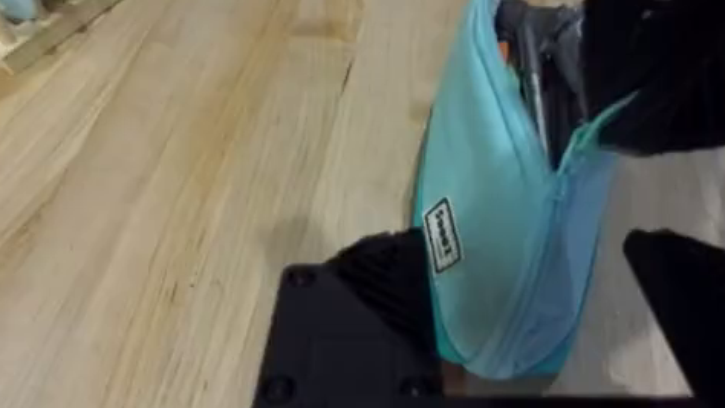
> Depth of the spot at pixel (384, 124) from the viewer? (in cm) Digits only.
34.4
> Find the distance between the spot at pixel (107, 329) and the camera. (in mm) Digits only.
268
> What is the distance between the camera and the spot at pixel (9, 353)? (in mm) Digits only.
261
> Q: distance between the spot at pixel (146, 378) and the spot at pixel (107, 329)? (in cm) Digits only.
3.2
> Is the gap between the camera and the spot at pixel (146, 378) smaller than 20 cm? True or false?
False.
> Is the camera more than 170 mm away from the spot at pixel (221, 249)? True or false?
True.
